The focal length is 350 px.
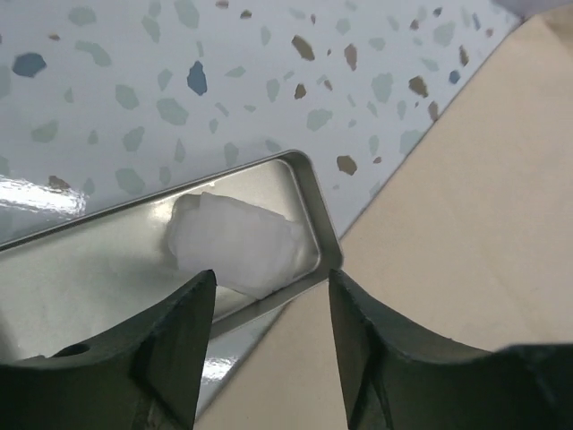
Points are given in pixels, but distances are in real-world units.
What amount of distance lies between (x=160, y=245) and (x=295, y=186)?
0.321ft

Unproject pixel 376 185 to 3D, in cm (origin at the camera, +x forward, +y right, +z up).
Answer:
(28.1, 6.8, 2.6)

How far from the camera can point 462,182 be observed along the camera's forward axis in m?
0.319

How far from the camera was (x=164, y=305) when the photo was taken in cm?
10.4

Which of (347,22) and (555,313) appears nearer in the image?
(347,22)

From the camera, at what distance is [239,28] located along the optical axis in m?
0.235

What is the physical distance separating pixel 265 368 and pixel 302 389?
1.31 inches

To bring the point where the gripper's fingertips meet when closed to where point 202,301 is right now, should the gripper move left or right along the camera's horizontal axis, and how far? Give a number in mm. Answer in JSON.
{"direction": "left", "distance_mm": 23}

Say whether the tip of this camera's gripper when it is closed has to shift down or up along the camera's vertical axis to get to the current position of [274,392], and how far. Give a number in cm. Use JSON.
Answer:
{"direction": "down", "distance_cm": 9.4}

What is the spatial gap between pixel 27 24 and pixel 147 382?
21.0cm

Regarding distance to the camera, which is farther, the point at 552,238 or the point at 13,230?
the point at 552,238

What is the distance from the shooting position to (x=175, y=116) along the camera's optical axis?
0.710 ft

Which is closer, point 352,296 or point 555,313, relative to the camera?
point 352,296

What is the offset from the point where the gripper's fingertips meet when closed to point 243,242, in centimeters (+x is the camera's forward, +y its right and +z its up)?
(6.8, -2.2, 0.9)

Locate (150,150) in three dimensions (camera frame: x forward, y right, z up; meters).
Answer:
(0.210, -0.085, 0.041)

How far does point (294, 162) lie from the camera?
9.46 inches

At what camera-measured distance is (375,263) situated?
27.4 centimetres

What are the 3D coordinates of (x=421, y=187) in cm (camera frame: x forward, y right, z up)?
(29.8, 11.0, 2.6)

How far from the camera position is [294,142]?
25.1 cm

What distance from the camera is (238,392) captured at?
0.225 metres

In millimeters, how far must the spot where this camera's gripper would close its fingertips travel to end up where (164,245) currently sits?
94

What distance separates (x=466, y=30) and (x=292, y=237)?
27.5cm

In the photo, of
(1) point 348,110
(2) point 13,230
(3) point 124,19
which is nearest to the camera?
(2) point 13,230

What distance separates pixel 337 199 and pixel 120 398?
21.9 cm

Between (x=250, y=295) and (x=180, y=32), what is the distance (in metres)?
0.173

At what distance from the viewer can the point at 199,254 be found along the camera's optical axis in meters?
0.203

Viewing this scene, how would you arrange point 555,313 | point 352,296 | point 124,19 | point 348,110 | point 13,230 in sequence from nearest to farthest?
point 352,296 → point 13,230 → point 124,19 → point 348,110 → point 555,313
